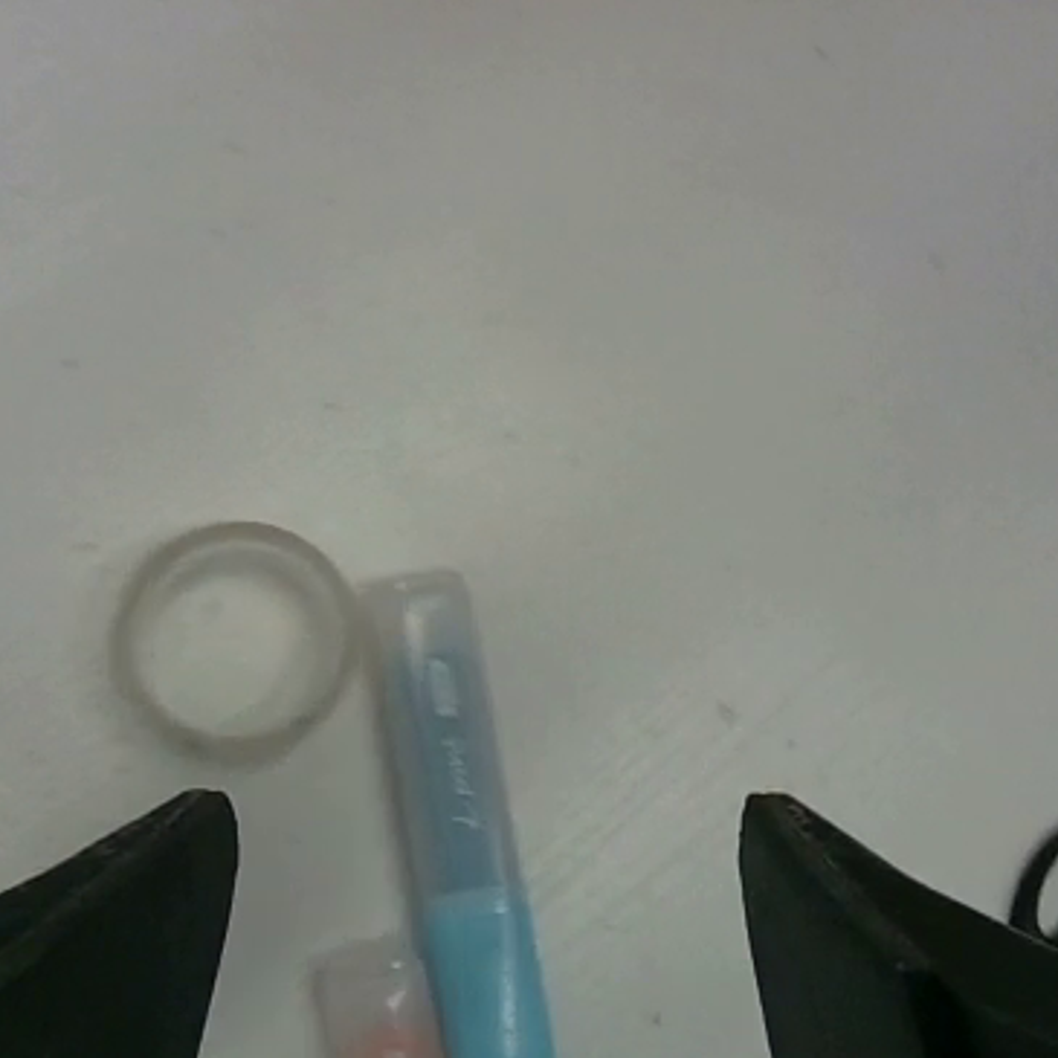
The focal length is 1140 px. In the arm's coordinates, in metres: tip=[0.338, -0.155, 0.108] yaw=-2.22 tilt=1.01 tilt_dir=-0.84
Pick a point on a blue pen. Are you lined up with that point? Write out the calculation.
Blue pen: at (436, 694)
Where the gripper would land if lowered vertically: (364, 816)
Error right in the image ≈ 0.014 m
Error up in the image ≈ 0.027 m
Image right, in the arm's axes = (cos(yaw), sin(yaw)) = (cos(-2.22), sin(-2.22)) = (-0.605, -0.797)
Image up, in the arm's axes = (-sin(yaw), cos(yaw)) = (0.797, -0.605)
Move = error right * image right + error up * image up = 0.014 * (-0.605, -0.797) + 0.027 * (0.797, -0.605) = (0.013, -0.027) m
Goal = tip + move = (0.338, -0.155) + (0.013, -0.027) = (0.351, -0.182) m
Distance to move = sqrt(0.013^2 + (-0.027)^2) = 0.030 m
Lined up (within 0.02 m)? 0.030 >= 0.02, so no
